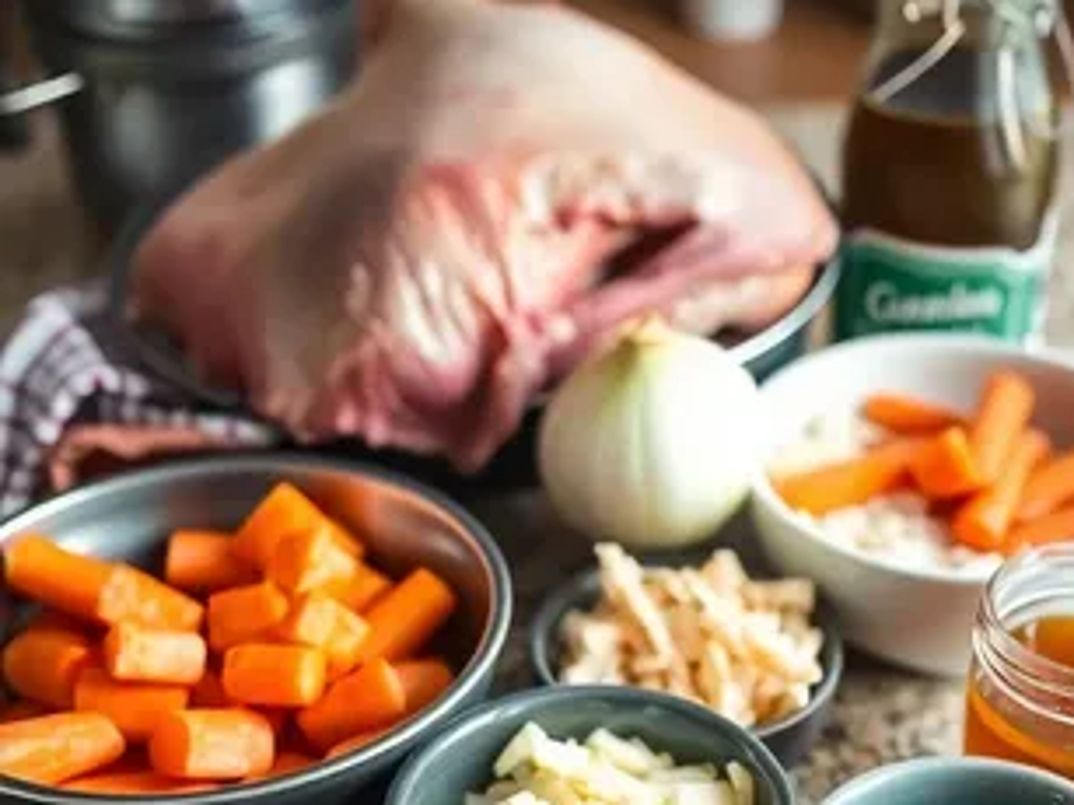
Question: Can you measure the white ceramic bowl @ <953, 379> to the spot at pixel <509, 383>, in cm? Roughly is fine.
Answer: 19

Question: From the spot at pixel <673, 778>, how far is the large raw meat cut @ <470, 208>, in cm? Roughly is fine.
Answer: 26

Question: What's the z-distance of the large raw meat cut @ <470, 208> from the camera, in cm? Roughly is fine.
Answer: 117

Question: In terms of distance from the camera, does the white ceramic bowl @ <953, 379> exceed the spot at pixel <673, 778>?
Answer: Yep

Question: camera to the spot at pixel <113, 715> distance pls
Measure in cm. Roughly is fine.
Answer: 107

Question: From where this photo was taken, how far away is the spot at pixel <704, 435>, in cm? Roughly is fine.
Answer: 113

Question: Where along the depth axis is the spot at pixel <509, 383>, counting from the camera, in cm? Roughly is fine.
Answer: 117

